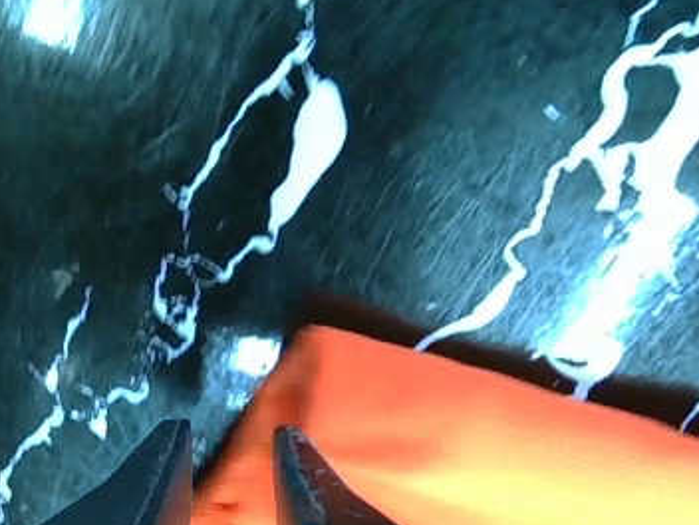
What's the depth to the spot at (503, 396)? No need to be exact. about 0.15 meters
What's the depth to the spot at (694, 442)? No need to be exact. about 0.16 meters
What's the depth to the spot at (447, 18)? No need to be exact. about 0.13 meters
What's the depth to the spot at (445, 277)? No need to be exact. about 0.15 meters
